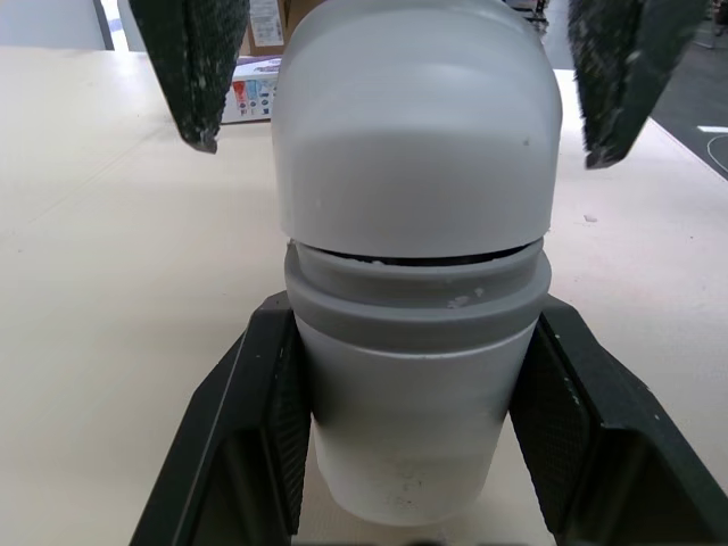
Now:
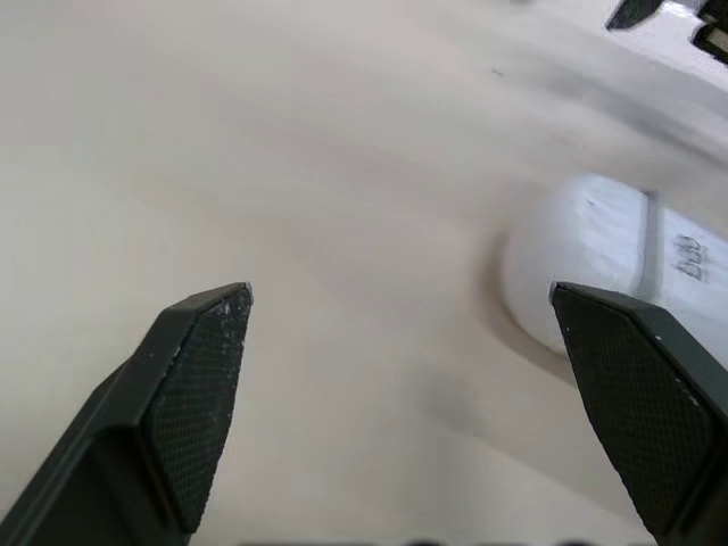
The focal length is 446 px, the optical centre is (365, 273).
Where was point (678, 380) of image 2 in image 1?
on the gripper
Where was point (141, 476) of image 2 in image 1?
on the gripper
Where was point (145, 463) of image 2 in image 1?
on the gripper
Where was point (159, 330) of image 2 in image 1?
on the gripper
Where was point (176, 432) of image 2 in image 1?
on the gripper
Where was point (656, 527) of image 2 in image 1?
on the gripper
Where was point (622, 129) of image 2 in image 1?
hidden
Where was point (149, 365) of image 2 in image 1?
on the gripper
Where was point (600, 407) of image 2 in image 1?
on the gripper
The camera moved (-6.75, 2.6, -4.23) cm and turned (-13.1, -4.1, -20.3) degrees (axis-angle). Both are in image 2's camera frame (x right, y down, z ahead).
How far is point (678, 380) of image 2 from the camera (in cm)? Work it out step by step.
Match in image 1: it moves with the camera, so can't triangulate
Depth by eye ≈ 6.2 cm
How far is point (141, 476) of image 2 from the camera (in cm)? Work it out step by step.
Match in image 1: it moves with the camera, so can't triangulate
Depth by eye ≈ 5.9 cm
